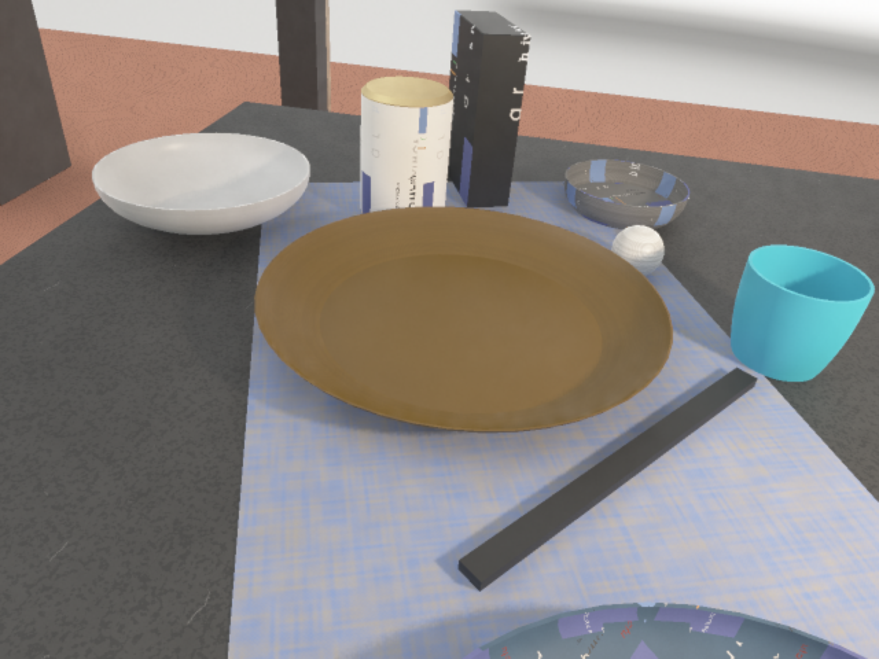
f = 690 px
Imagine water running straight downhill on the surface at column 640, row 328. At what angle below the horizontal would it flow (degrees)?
29°.
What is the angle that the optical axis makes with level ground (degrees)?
34°.
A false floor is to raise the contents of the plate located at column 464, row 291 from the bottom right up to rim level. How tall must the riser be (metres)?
0.02 m.
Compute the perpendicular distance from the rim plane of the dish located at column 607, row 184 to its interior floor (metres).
0.02 m.
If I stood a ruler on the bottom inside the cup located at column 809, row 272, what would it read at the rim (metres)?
0.06 m.
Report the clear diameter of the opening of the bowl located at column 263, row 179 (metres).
0.16 m.
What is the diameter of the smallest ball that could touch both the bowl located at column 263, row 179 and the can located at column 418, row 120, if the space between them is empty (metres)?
0.04 m.
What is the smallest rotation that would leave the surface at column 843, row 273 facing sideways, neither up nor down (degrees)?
1°.
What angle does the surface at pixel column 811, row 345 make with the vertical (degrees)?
6°.
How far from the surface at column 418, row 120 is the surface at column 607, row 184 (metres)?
0.24 m.
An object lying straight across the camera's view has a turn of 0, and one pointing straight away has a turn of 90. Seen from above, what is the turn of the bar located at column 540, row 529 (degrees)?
41°.
